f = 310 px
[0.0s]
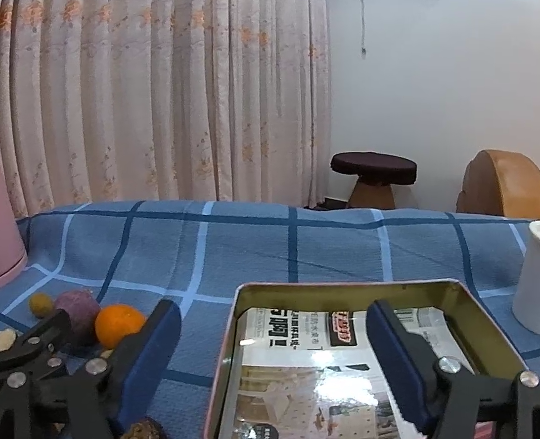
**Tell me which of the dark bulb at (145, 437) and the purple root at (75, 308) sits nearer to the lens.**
the dark bulb

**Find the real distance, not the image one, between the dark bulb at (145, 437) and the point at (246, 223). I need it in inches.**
10.1 inches

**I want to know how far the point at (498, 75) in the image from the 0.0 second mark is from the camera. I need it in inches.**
63.4 inches

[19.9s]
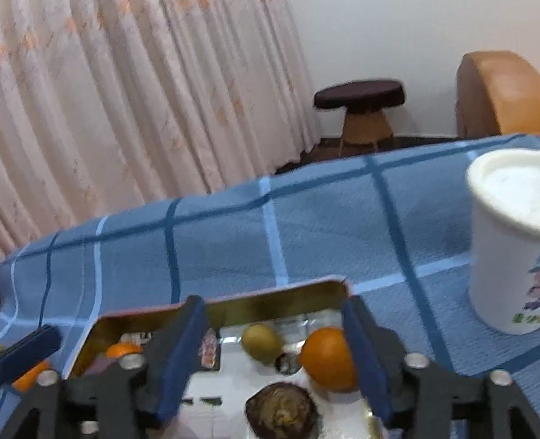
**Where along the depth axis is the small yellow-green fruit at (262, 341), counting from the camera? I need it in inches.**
7.0 inches

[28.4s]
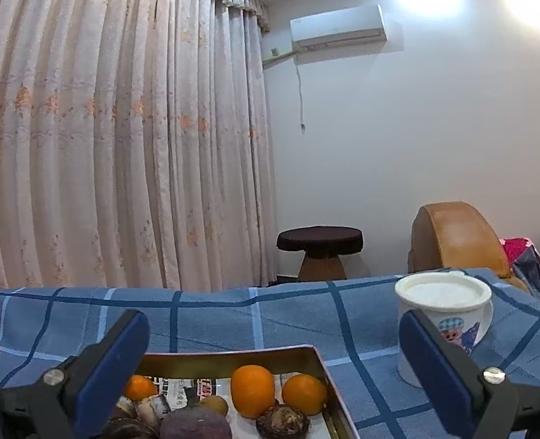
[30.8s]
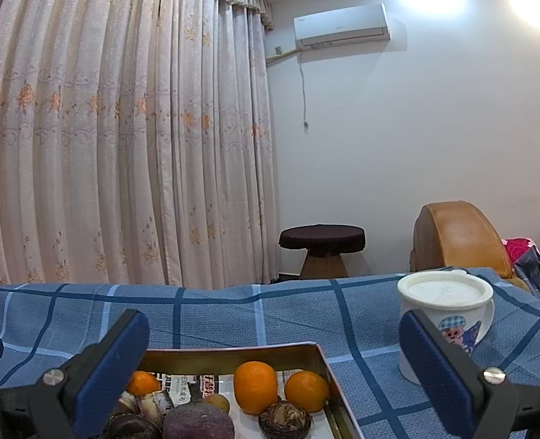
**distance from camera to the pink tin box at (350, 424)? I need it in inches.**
6.2 inches

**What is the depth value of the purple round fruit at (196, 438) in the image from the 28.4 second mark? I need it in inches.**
6.2 inches

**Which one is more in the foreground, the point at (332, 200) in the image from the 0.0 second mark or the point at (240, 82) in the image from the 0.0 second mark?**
the point at (240, 82) in the image from the 0.0 second mark

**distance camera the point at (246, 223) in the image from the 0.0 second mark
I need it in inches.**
13.9 inches

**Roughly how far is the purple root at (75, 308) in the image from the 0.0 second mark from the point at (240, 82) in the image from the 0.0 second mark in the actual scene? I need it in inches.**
62.2 inches

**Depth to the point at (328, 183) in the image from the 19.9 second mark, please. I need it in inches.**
10.5 inches

